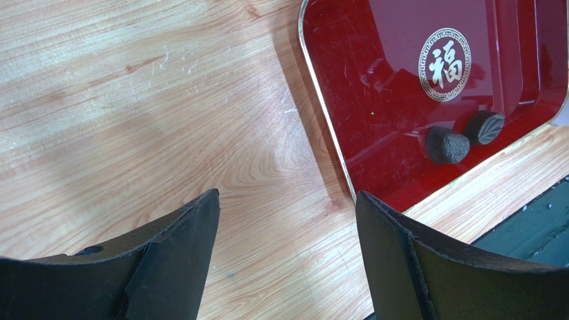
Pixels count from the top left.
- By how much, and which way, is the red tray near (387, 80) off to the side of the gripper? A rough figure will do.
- Right 7 centimetres.
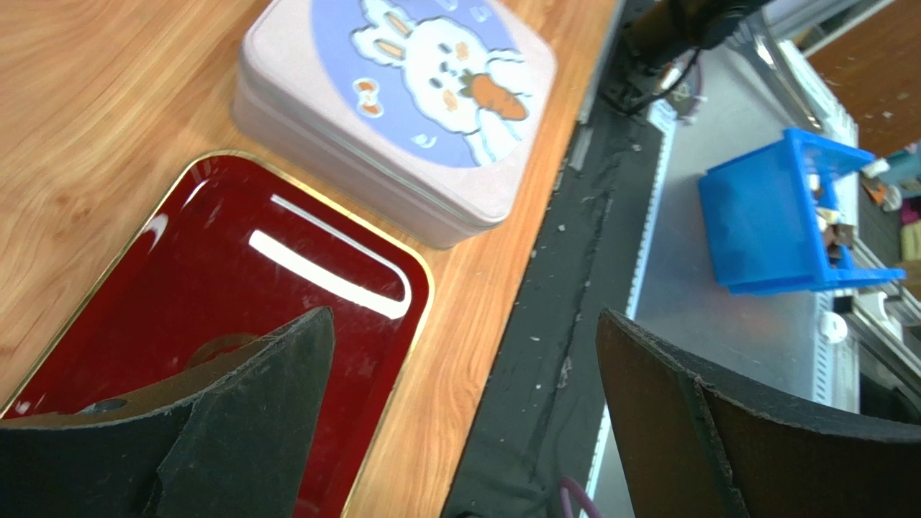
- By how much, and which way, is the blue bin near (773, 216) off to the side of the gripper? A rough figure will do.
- Right 31 centimetres.
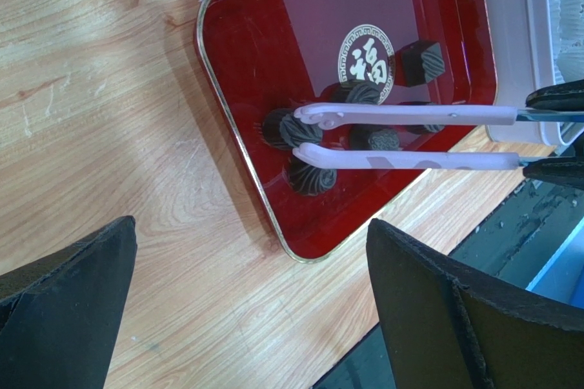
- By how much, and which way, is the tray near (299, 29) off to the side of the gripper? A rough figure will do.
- Right 3 centimetres.
